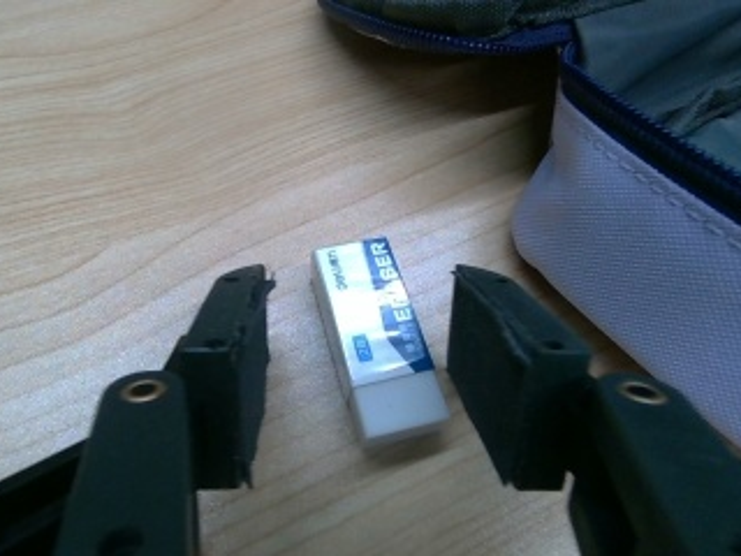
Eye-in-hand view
1. How wide does the blue-and-white sleeve measure? Report lengths in cm.
1.7
2. how long is the blue-and-white sleeve
Report lengths in cm.
3.0
3. How far is the blue-and-white sleeve from me, looking through this camera? Report lengths in cm.
10.2
